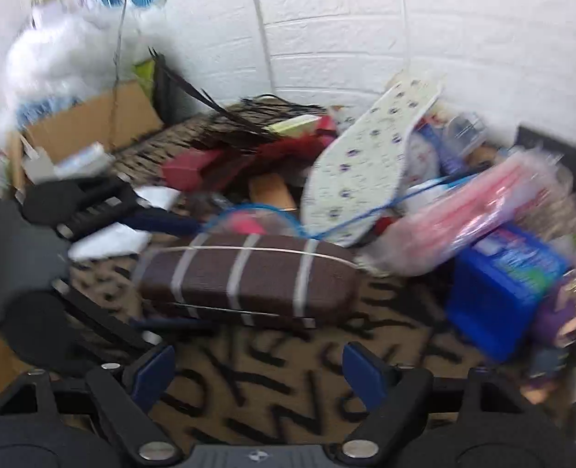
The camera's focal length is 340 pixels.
<question>Which object lies further away from the lens, the point located at [256, 397] or the point at [437, 43]?</question>
<answer>The point at [437, 43]</answer>
<question>Could you tell me how far apart the point at [243, 133] and the point located at [95, 121] really are in inches? Round it. Don't use digits.</question>
<answer>Twenty-one inches</answer>
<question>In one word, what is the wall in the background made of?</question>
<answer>Brick</answer>
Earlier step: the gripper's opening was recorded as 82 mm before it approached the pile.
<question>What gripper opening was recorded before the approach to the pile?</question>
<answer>82 mm</answer>
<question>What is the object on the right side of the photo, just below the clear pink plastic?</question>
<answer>It is a blue box.</answer>
<question>What's the distance from my viewpoint to the point located at [95, 121] in inches? Round it. Don't use digits.</question>
<answer>Twenty-six inches</answer>
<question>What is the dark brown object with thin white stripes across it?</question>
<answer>It looks like a chocolate-covered eclair or cake, possibly a squishy toy one.</answer>
